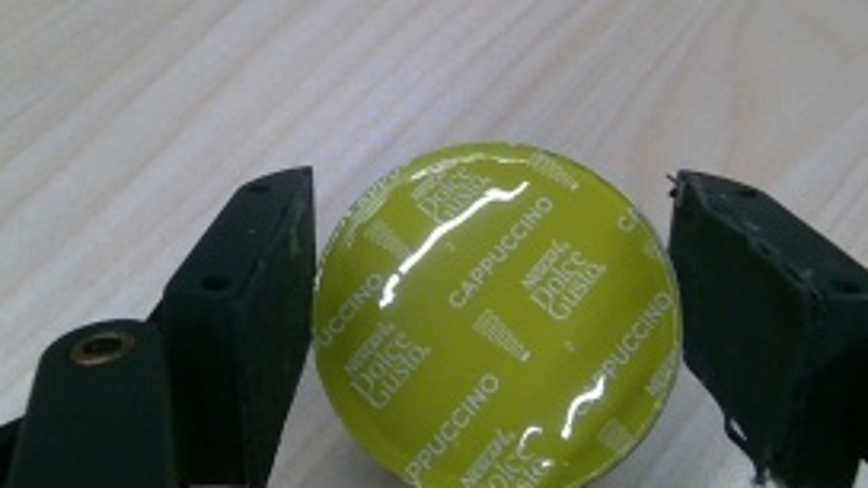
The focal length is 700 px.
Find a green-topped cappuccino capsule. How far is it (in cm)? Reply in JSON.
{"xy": [496, 310], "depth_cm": 8.4}
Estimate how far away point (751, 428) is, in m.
0.08
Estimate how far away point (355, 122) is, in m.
0.16
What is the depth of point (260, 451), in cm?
7.4
